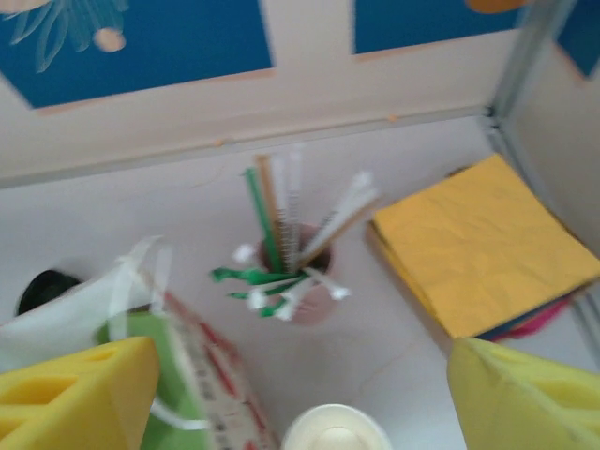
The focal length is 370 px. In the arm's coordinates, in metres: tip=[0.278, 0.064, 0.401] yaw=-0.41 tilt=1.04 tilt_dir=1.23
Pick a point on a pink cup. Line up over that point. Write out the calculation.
Pink cup: pixel (317, 304)
Where the gripper would land: (338, 430)
Offset right in the picture ~ -0.021 m
Offset up in the picture ~ 0.138 m
Picture right, in the arm's axes = (cos(yaw), sin(yaw)) = (cos(-0.41), sin(-0.41)) = (0.917, -0.399)
Picture up, in the arm's axes = (-sin(yaw), cos(yaw)) = (0.399, 0.917)
Move = offset right * picture right + offset up * picture up = -0.021 * (0.917, -0.399) + 0.138 * (0.399, 0.917) = (0.036, 0.135) m
Target = tip + move = (0.278, 0.064) + (0.036, 0.135) = (0.314, 0.199) m
Distance to move = sqrt(0.036**2 + 0.135**2) = 0.140 m
Lined up before the move (within 0.02 m)? 0.140 >= 0.02, so no
